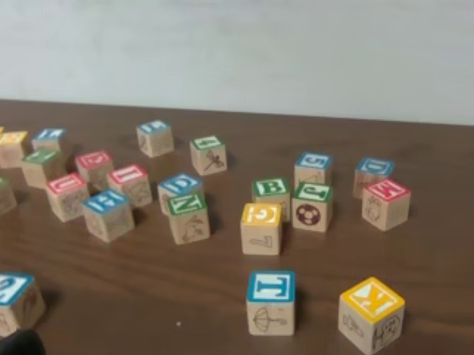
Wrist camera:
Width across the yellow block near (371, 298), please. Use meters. Roughly 0.026m
